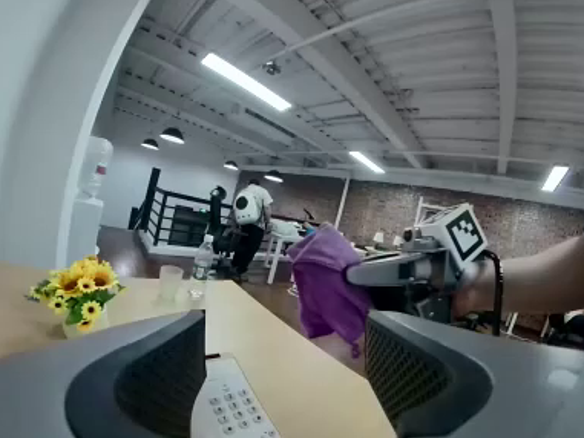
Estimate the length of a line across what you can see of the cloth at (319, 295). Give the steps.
Actual span ~ 7.8 cm
Opposite edges: (298, 301), (358, 286)
Span in pixels = sqrt((358 - 298)**2 + (301 - 286)**2) = 62 px
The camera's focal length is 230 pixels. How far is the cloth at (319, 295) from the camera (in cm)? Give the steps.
Distance = focal length * actual span / span in pixels = 230 * 7.8 / 62 = 28.9 cm
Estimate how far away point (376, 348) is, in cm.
7.7
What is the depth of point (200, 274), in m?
0.811
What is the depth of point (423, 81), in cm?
232.0
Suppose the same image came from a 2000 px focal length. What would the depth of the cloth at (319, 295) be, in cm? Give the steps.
Distance = focal length * actual span / span in pixels = 2000 * 7.8 / 62 = 251.6 cm
